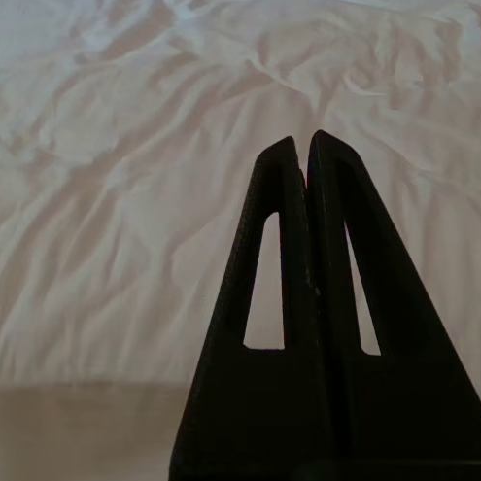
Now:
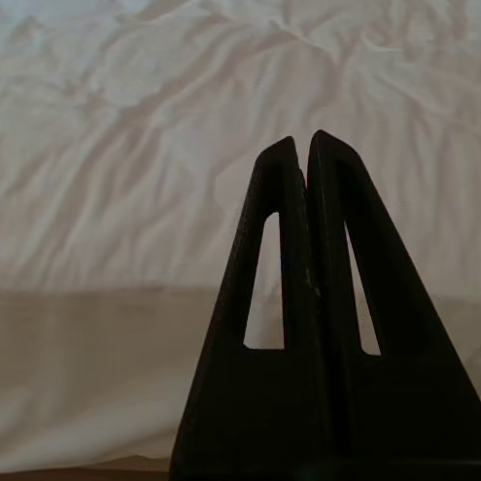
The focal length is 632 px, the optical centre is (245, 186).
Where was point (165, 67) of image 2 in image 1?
[125, 116]
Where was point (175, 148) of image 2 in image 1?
[130, 215]
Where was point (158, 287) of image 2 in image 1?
[105, 382]
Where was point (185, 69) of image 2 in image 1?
[147, 119]
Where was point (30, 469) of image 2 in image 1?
out of view
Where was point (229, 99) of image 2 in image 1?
[194, 155]
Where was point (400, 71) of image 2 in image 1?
[386, 120]
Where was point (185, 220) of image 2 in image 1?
[137, 303]
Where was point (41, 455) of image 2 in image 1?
out of view
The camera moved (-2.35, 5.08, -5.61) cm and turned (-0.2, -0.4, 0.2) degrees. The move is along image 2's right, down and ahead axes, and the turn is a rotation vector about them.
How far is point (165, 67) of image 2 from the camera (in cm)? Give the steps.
In image 1: (125, 116)
Lens distortion: small
With the camera's turn undone = (125, 116) rotated by (0.2, 0.4, -0.2) degrees = (129, 114)
Parallax in y = 114 − 67 = 47 px
Pixels from centre = 114 − 186 = -72 px
Depth = (focal length × move down − pixels from centre × move ahead) ÷ parallax = (632 × 5.08 − (-72) × (-5.61)) ÷ 47 = (3210.56 − 403.92) ÷ 47 = 2806.64 ÷ 47 = 59.7 cm
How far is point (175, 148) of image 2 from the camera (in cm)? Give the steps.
In image 1: (130, 215)
Lens distortion: small
With the camera's turn undone = (130, 215) rotated by (0.2, 0.4, -0.2) degrees = (135, 213)
Parallax in y = 213 − 148 = 65 px
Pixels from centre = 213 − 186 = 27 px
Depth = (focal length × move down − pixels from centre × move ahead) ÷ parallax = (632 × 5.08 − 27 × (-5.61)) ÷ 65 = (3210.56 − (-151.47)) ÷ 65 = 3362.03 ÷ 65 = 51.7 cm
